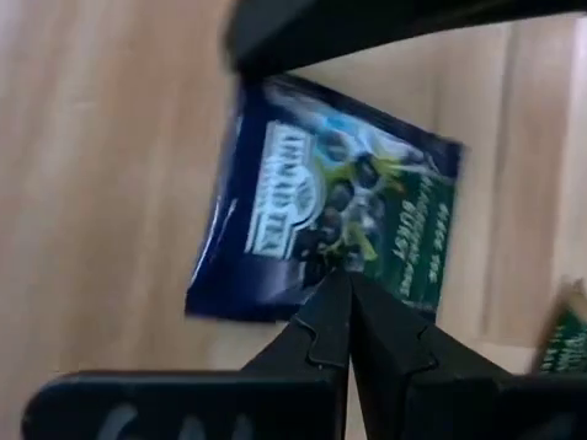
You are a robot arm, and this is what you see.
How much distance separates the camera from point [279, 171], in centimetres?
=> 10.2 cm.
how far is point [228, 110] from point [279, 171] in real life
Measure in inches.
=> 0.8 in.
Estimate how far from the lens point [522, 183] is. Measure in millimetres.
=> 148 mm.
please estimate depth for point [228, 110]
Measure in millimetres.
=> 99 mm.
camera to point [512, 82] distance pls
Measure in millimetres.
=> 147 mm.
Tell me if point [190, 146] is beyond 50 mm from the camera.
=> Yes.
